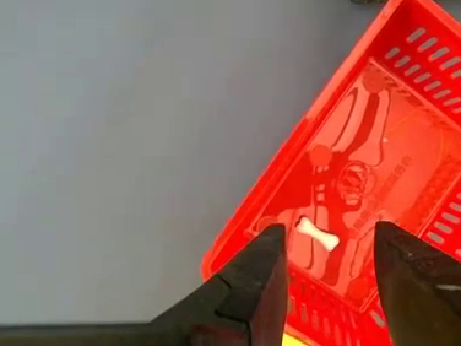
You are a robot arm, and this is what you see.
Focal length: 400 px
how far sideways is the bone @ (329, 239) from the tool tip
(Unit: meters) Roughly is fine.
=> Right by 0.01 m.
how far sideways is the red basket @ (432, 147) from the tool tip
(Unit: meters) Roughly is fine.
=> Right by 0.07 m.
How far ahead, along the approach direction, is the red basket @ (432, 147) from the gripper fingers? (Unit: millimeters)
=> 126 mm.
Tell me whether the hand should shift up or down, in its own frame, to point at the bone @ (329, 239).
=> Down.
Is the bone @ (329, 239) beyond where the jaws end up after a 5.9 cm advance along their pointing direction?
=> Yep.
